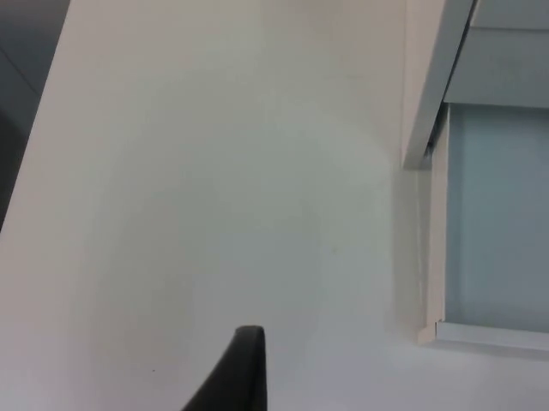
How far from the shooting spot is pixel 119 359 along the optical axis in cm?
42.5

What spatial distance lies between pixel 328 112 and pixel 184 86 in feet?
0.50

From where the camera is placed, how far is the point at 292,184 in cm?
48.2

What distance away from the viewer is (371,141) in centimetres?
49.5

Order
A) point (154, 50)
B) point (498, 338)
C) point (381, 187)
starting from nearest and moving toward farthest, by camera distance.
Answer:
1. point (498, 338)
2. point (381, 187)
3. point (154, 50)

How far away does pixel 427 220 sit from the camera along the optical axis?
0.46 metres

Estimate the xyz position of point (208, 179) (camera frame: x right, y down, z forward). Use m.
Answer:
(-0.065, -0.033, 0.491)

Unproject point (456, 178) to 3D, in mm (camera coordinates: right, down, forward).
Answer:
(158, -32, 465)

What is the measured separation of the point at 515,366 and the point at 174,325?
266 millimetres

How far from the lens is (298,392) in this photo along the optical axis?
403 millimetres

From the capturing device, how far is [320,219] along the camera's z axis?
464 mm

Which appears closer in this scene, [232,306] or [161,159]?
[232,306]

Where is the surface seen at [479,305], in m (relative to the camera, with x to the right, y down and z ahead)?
(0.160, 0.072, 0.421)

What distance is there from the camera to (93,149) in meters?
0.52

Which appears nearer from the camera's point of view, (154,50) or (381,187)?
(381,187)

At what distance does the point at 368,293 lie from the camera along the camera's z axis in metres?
0.43

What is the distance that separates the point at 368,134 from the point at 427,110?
0.11 metres

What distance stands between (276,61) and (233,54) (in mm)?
47

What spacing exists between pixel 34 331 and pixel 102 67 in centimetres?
28.1

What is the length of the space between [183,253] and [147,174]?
9.1cm

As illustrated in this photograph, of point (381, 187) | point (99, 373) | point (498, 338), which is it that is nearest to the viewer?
point (498, 338)

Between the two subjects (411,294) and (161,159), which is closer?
(411,294)

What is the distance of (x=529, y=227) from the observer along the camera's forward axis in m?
0.45
